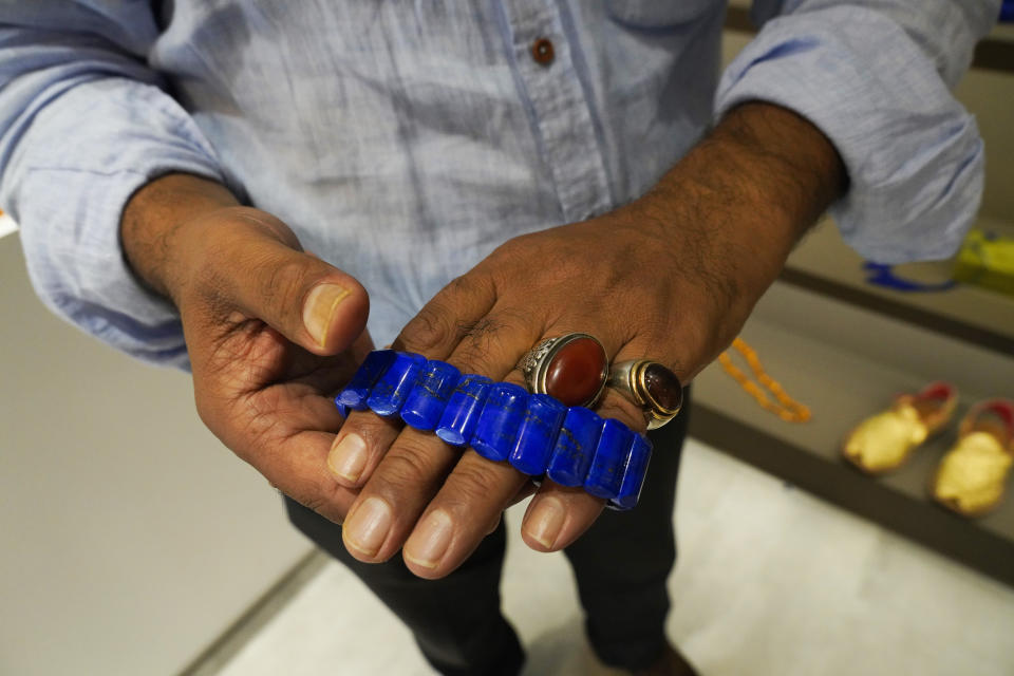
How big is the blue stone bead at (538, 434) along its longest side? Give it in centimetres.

About 2.5 centimetres.

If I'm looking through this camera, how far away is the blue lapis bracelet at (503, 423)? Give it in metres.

About 0.240 metres.

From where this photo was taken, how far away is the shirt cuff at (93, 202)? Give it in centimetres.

About 32.4 centimetres.

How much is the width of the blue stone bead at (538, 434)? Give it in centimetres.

About 1.2 centimetres.

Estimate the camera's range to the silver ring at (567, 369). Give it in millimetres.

About 249 millimetres.

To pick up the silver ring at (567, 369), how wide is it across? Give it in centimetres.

About 2.2 centimetres.

